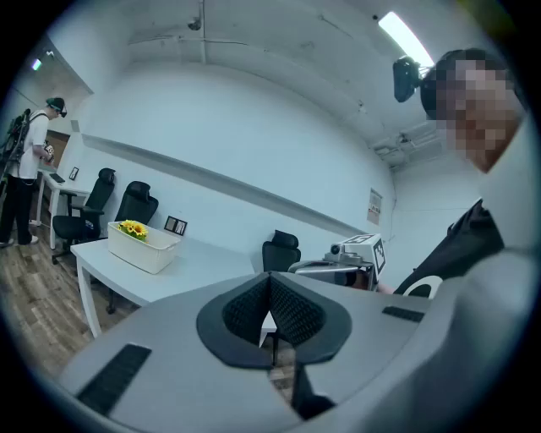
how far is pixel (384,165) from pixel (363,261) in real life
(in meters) Straight line: 2.951 m.
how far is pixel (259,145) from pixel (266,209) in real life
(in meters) Straight line: 0.711 m.
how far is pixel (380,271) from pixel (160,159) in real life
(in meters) Straight line: 1.850 m.
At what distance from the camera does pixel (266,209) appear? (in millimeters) It's about 1422 mm away.
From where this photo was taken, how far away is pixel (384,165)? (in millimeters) About 1942 mm.
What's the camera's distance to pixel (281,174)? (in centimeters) 132.4 cm or so.
